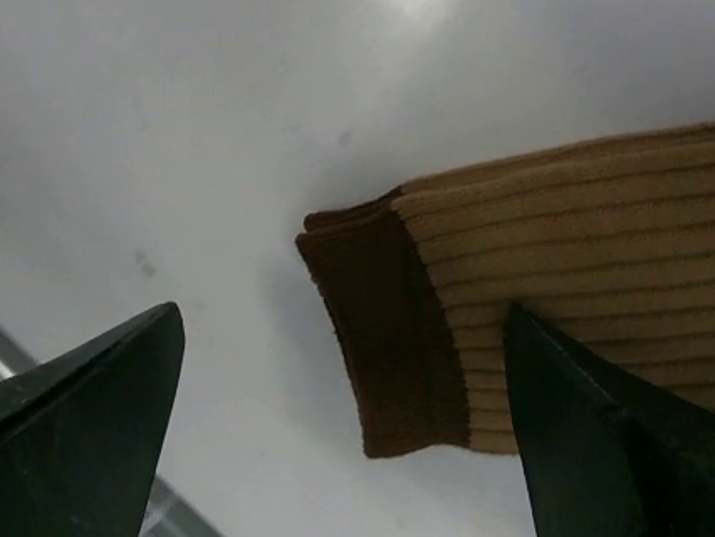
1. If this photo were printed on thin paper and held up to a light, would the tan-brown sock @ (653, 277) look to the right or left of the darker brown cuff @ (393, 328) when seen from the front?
right
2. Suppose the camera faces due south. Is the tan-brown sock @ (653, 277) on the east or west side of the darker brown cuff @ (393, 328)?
west
